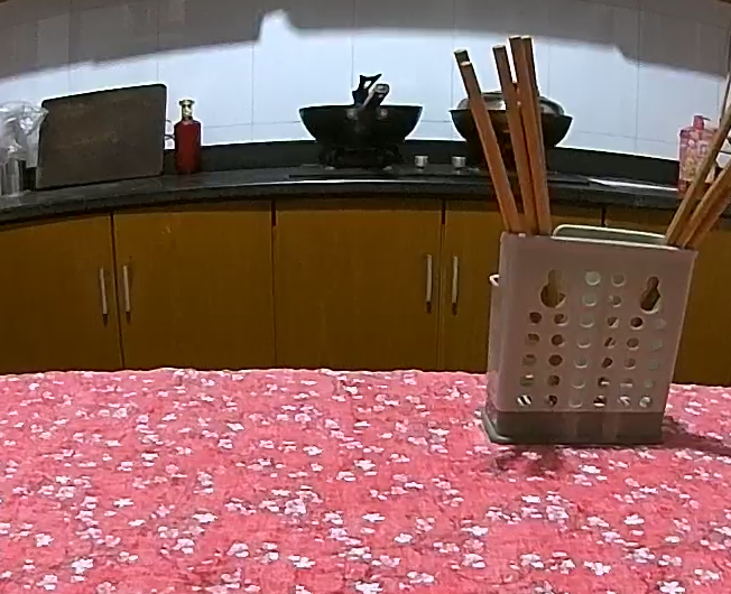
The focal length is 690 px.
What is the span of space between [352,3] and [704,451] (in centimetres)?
188.3

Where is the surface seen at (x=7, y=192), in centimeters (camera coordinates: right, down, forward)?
(-112.4, -39.1, 197.7)

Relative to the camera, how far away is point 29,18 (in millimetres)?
1979

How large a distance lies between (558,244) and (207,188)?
4.051 feet

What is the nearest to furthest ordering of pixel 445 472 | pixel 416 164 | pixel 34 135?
1. pixel 445 472
2. pixel 416 164
3. pixel 34 135

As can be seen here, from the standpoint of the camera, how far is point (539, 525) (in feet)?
1.129

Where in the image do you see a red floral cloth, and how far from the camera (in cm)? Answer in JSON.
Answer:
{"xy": [372, 593], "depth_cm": 28.8}

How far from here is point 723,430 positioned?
48.6 cm

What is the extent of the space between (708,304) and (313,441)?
57.20 inches

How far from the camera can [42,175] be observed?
1994mm

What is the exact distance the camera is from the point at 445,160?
181.5 centimetres

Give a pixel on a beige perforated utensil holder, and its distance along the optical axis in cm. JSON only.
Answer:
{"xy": [588, 341], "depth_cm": 44.1}

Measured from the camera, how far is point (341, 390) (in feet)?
1.803

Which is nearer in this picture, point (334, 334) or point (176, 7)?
point (334, 334)

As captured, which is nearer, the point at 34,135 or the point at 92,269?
the point at 92,269

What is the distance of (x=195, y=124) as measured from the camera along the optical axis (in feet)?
6.578

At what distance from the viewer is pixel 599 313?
17.11 inches

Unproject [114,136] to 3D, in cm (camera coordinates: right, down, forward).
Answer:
(-76.2, -52.7, 200.3)

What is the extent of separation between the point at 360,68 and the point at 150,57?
64.7 centimetres

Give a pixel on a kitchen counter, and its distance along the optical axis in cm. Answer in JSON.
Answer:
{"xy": [193, 184], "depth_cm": 163.8}
